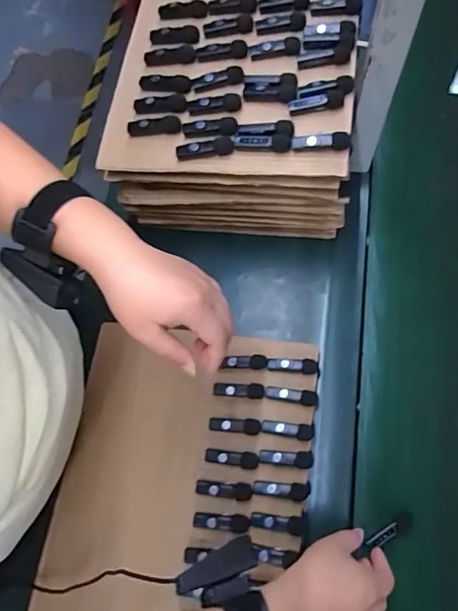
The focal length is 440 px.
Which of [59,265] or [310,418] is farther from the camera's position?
[310,418]

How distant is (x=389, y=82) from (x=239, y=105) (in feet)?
0.585

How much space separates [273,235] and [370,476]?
0.360 meters

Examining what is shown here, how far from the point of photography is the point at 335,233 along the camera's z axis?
0.631 metres

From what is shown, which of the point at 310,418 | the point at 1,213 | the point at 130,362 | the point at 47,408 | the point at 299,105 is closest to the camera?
the point at 1,213

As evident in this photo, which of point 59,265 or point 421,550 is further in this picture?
point 421,550

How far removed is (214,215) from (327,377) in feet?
0.897

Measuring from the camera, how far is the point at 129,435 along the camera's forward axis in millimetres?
576

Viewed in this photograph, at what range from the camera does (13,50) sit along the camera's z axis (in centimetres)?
175.6

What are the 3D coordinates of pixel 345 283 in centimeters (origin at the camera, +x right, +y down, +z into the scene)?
(17.2, -3.3, 61.4)

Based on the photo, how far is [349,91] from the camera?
0.498 m

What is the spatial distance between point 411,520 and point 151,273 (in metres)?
0.432

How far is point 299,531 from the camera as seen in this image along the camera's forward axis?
1.687 feet

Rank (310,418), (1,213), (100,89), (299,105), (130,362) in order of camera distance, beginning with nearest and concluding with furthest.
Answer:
(1,213) → (299,105) → (310,418) → (130,362) → (100,89)

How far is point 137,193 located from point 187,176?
0.090 meters

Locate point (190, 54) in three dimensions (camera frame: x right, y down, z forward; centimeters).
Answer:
(-4.3, -32.2, 56.8)

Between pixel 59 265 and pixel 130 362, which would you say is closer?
pixel 59 265

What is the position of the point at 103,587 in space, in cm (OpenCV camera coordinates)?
(-13.0, 31.0, 53.5)

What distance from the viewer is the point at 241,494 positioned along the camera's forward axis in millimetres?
540

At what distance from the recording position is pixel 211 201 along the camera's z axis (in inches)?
22.87

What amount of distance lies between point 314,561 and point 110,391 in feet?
1.041

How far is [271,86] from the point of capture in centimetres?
51.5

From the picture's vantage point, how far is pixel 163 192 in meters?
0.586
